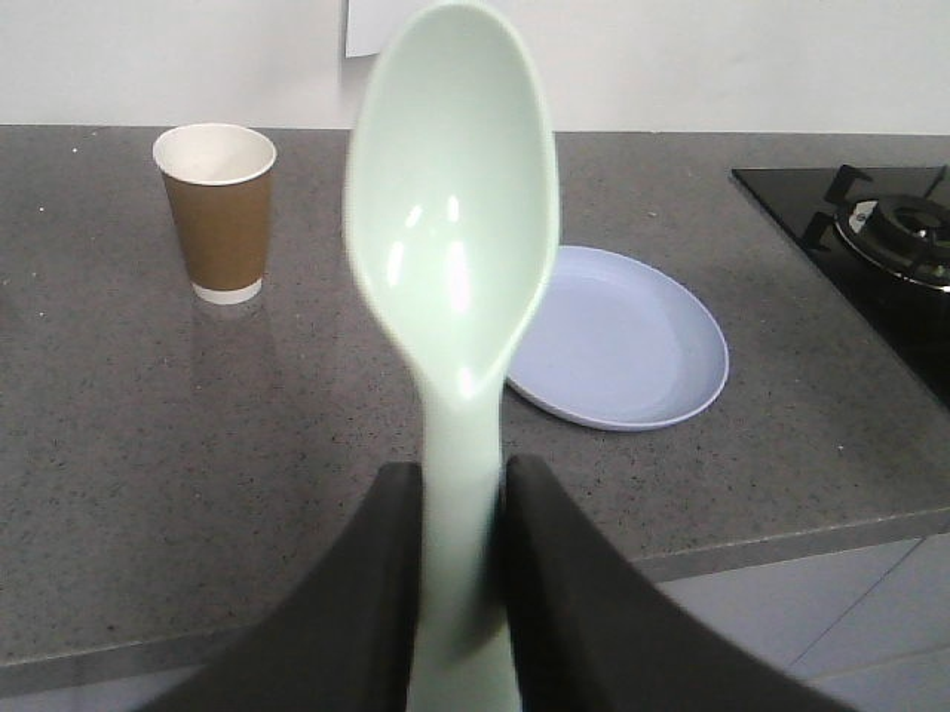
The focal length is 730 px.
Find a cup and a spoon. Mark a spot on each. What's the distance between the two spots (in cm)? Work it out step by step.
Cup: at (215, 166), depth ≈ 60.2 cm
Spoon: at (450, 200), depth ≈ 14.1 cm
Gap in the image plane ≈ 22.6 cm
Depth gap = 60.2 − 14.1 = 46.1 cm
Total distance = √(gap in the image plane² + depth gap²) = √(22.6² + 46.1²) = 51.3 cm
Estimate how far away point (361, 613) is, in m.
0.074
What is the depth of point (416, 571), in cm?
9.7
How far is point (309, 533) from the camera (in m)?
0.483
